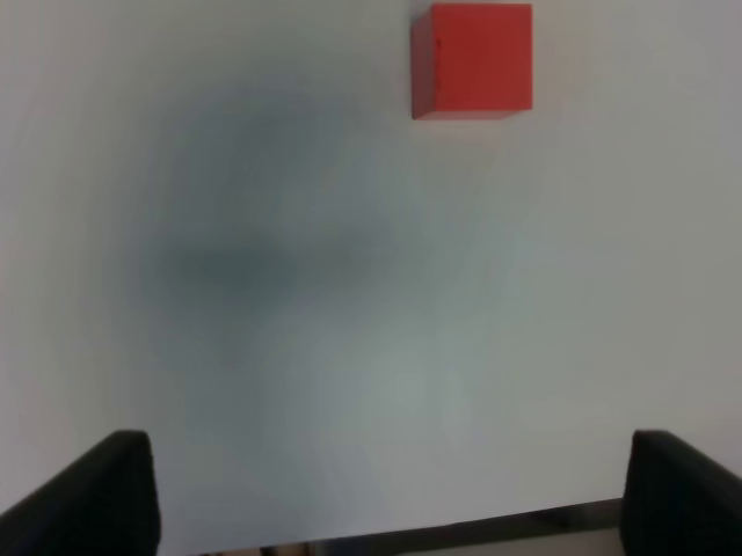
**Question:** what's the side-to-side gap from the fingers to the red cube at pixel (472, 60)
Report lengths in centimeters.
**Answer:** Right 4cm

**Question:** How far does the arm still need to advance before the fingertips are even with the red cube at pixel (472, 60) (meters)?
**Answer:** Roughly 0.19m

